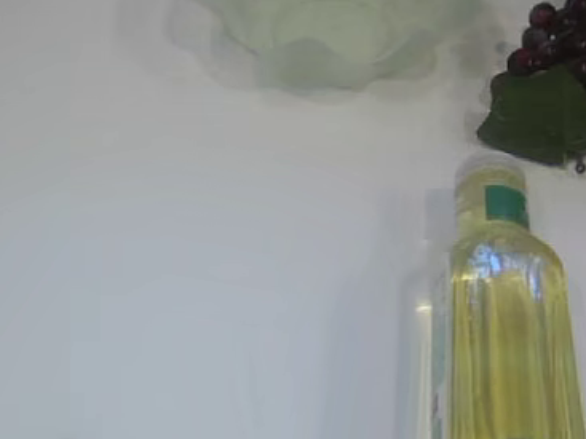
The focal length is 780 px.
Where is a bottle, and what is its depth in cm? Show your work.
Position in the image: (503, 328)
Endpoints: (433, 337), (572, 337)
Apparent span = 572 - 433 = 139 px
Physical span: about 7.0 cm
Depth = focal length * physical span / apparent span = 780 * 7.0 / 139 = 39.3 cm
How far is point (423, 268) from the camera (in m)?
0.464
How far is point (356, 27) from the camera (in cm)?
61.4
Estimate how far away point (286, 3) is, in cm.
63.1
